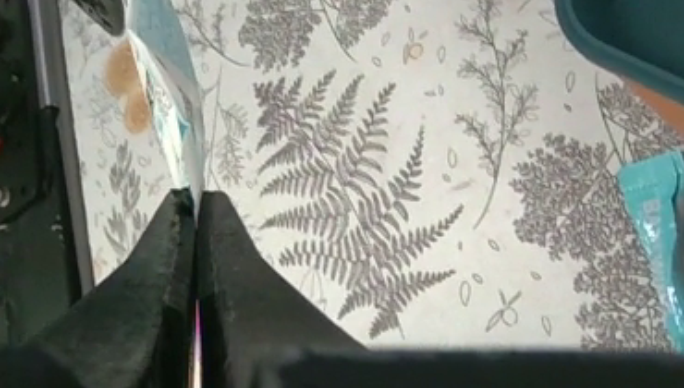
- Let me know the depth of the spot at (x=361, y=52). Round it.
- About 16 inches from the camera.
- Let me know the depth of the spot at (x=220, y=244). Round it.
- About 4 inches from the camera.
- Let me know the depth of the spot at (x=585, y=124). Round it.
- About 14 inches from the camera.
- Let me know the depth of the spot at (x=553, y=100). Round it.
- About 14 inches from the camera.
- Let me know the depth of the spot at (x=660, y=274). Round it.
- About 12 inches from the camera.
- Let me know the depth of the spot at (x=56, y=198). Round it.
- About 21 inches from the camera.
